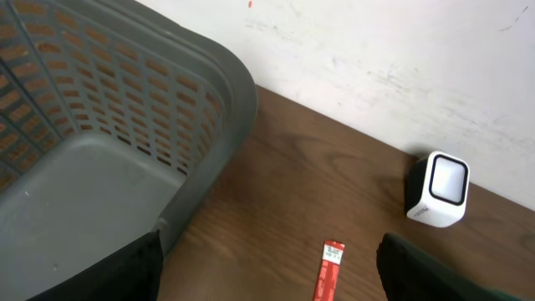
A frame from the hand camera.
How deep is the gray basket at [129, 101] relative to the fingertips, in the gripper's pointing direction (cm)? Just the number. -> 25
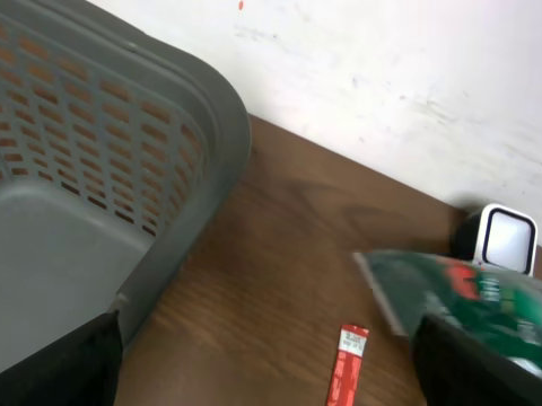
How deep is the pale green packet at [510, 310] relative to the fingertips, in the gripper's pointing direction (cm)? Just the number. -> 14
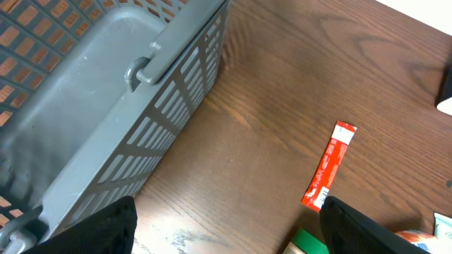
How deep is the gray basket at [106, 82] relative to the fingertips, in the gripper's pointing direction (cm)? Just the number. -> 30
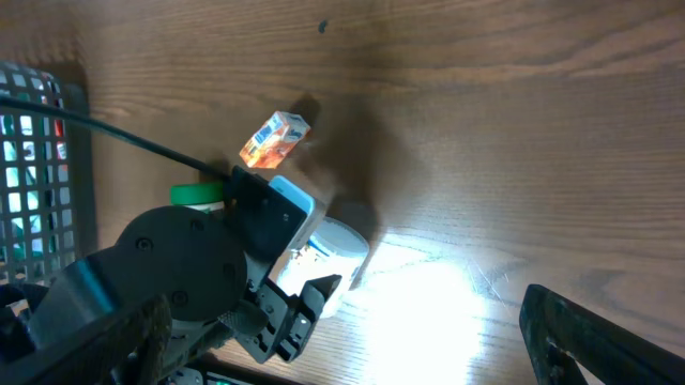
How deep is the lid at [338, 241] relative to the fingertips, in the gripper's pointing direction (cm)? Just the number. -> 25
